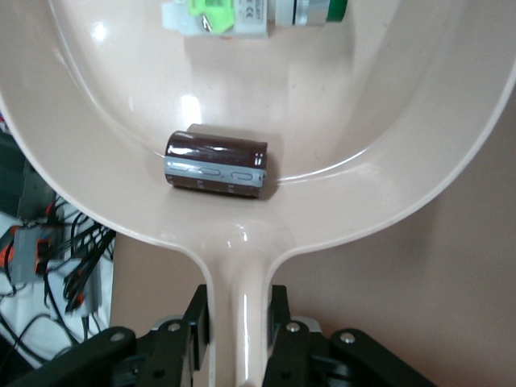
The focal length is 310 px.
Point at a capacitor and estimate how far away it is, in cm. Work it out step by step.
Position in the image: (215, 164)
Endpoints: (164, 157), (265, 171)
Span in pixels = √((265 - 164)² + (171 - 157)²) = 102 px
True span ≈ 5.1 cm
Depth = focal length · true span / span in pixels = 310 · 5.1 / 102 = 15.5 cm
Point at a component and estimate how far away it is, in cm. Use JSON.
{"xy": [249, 12], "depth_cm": 14.5}
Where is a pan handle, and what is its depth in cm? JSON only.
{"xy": [243, 322], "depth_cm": 13.5}
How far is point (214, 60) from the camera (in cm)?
16.1
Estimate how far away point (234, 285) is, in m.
0.14
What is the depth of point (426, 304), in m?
0.35
